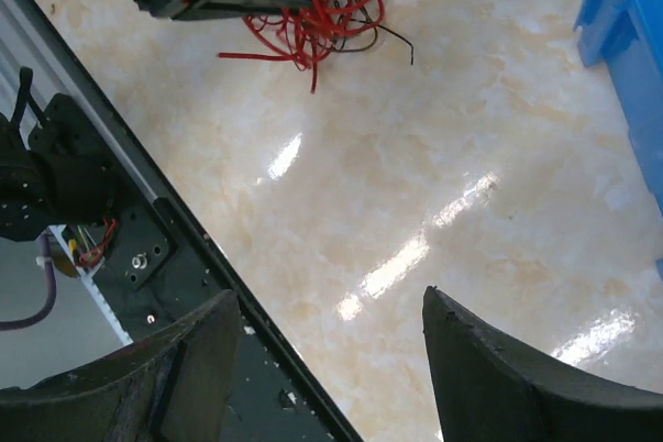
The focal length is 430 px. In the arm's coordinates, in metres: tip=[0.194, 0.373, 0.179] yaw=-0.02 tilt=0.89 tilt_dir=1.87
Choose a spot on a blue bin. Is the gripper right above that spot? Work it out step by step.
Blue bin: pixel (637, 15)
Going straight down, the gripper lands at: (420, 260)
Offset right in the picture ≈ 0.100 m
Offset up in the picture ≈ 0.103 m
Picture right, in the arm's axes = (cos(yaw), sin(yaw)) = (cos(-0.02), sin(-0.02)) = (1.000, -0.020)
Picture up, in the arm's axes = (-sin(yaw), cos(yaw)) = (0.020, 1.000)
Move = offset right × picture right + offset up × picture up = 0.100 × (1.000, -0.020) + 0.103 × (0.020, 1.000) = (0.102, 0.101) m
New position = tip + move = (0.194, 0.373) + (0.102, 0.101) = (0.296, 0.474) m
Distance to move = √(0.102² + 0.101²) = 0.144 m
Lined up (within 0.02 m)? 0.144 ≥ 0.02, so no
